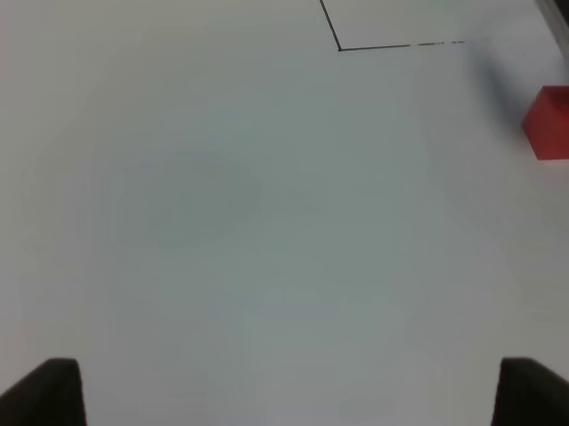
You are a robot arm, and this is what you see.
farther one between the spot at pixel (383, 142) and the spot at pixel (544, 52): the spot at pixel (544, 52)
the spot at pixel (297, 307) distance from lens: 32 cm
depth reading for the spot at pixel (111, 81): 40 cm
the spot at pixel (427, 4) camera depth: 48 cm
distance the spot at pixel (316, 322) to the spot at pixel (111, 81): 21 cm
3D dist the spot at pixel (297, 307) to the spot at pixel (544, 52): 28 cm
